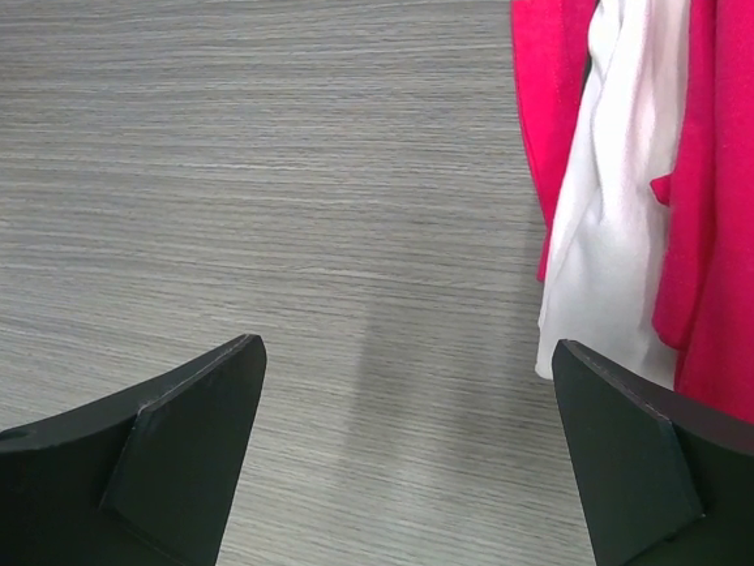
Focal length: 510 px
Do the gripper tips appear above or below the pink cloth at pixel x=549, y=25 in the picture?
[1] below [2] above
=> [1]
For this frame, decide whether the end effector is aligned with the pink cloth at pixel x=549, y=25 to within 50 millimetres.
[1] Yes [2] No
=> [2]
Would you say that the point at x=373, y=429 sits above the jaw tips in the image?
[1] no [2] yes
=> [1]
